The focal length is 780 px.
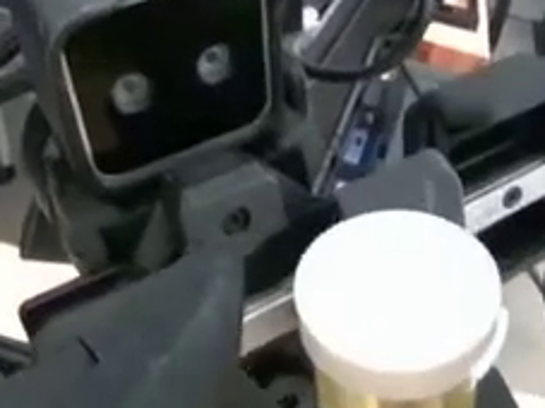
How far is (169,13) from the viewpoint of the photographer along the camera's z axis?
14.7 cm

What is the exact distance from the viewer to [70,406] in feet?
0.213

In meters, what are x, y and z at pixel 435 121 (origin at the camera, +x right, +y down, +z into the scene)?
(0.038, -0.019, 0.177)

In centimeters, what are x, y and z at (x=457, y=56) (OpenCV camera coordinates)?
(31.5, -25.2, 129.1)

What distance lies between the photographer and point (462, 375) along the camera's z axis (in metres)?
0.096

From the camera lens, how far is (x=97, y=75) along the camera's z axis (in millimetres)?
147

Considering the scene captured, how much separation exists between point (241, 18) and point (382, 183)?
44mm

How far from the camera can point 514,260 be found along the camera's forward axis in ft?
0.655

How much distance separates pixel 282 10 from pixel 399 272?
0.246 feet

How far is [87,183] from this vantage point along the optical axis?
163 mm

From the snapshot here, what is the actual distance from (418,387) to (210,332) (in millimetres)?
29

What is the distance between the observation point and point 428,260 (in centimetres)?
10.3

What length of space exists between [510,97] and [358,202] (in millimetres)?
49

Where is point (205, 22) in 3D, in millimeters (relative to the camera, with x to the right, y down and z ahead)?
(-13, -35, 151)

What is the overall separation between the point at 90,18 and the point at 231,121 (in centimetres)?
3.9

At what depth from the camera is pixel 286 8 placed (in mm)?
160

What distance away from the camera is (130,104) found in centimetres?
15.4

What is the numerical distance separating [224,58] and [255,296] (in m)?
0.050
